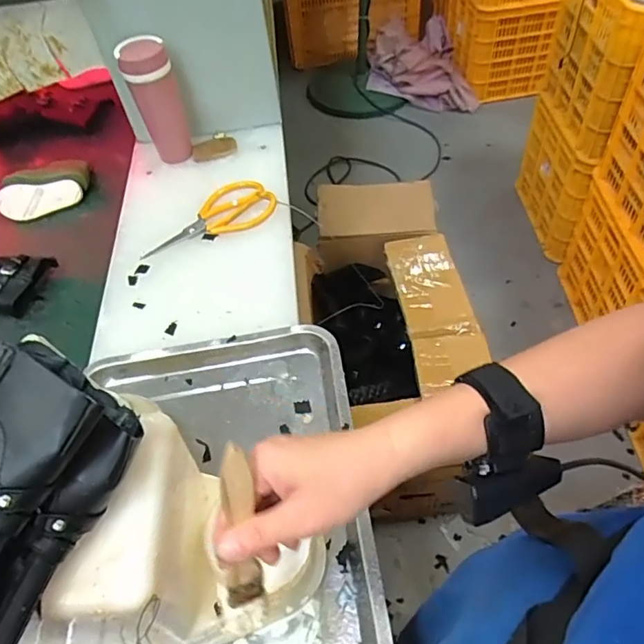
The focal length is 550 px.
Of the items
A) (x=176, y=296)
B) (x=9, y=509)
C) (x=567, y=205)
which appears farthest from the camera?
(x=567, y=205)

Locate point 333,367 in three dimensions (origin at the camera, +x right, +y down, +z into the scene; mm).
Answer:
(12, 47, 574)

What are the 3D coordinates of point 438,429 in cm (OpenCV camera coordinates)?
(6.8, 6.3, 31.7)

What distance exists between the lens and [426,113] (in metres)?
2.279

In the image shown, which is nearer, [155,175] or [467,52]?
[155,175]

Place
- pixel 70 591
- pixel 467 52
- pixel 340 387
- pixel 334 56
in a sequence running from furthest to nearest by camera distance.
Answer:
pixel 334 56 → pixel 467 52 → pixel 340 387 → pixel 70 591

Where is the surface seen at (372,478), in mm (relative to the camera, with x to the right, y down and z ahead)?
(29, 88, 309)

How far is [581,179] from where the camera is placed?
147.7 cm

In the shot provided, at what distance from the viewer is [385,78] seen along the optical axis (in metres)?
2.348

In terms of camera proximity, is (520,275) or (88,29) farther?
(520,275)

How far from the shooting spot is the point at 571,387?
0.324 metres

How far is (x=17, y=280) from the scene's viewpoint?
2.485 ft

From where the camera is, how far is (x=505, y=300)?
162.6 centimetres

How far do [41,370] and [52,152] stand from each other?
33.71 inches

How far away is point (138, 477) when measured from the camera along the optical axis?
356 mm

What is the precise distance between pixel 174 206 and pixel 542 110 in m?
1.333

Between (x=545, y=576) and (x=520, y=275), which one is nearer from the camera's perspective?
(x=545, y=576)

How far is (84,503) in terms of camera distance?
1.027 ft

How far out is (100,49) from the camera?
2.612 ft

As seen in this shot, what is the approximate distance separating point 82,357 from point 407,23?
8.063ft

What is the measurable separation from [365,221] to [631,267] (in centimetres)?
63.1

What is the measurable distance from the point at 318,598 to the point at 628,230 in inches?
45.46

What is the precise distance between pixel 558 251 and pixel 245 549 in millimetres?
1602
